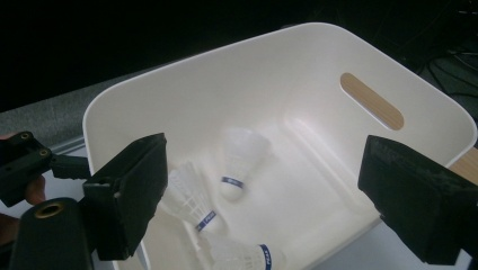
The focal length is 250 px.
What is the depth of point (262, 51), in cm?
25.5
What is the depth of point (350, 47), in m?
0.26
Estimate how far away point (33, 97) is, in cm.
112.2
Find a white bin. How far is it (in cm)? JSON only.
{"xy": [260, 86], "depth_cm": 29.4}
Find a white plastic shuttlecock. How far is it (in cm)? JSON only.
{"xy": [246, 144], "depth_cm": 33.7}
